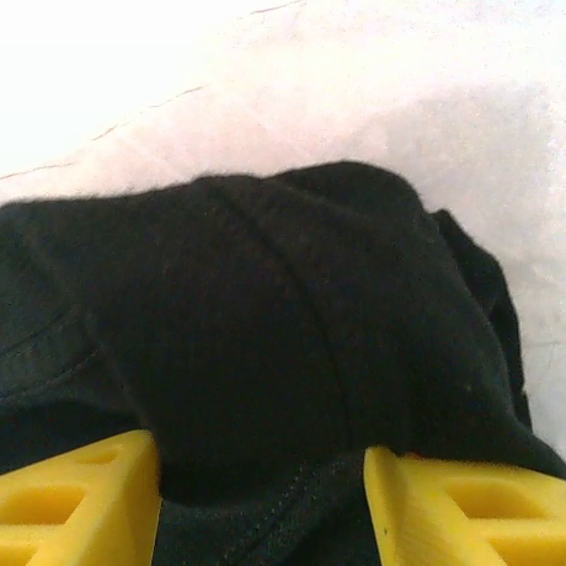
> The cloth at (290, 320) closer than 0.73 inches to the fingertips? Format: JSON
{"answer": false}
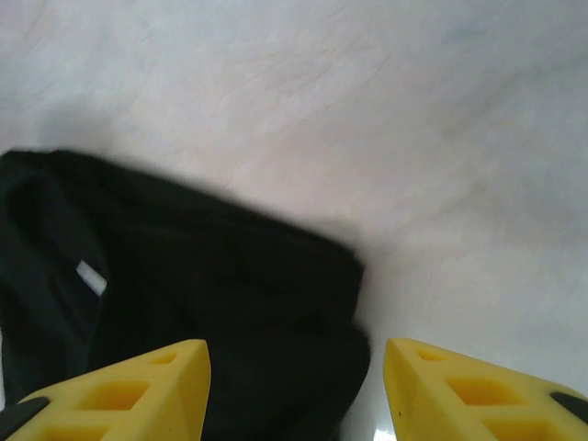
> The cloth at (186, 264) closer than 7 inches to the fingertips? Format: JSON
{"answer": true}
